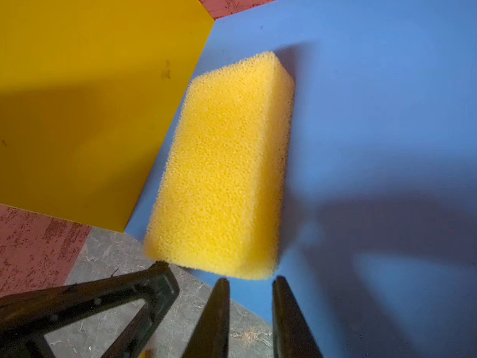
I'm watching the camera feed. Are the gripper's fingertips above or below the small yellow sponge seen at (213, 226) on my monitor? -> Below.
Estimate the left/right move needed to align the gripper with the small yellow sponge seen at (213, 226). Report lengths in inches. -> Left: 0.5 in.
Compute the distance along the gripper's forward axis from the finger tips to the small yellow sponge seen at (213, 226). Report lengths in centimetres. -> Around 3.1 cm.
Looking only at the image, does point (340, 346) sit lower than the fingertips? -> Yes.
